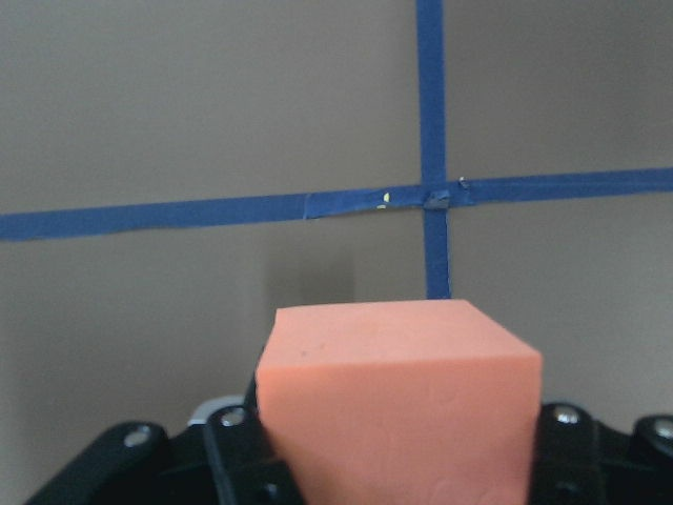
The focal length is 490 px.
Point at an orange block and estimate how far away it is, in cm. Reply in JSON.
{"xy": [395, 402], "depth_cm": 10.3}
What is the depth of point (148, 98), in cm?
17.6
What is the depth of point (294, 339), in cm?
12.0
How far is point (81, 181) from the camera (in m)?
0.177
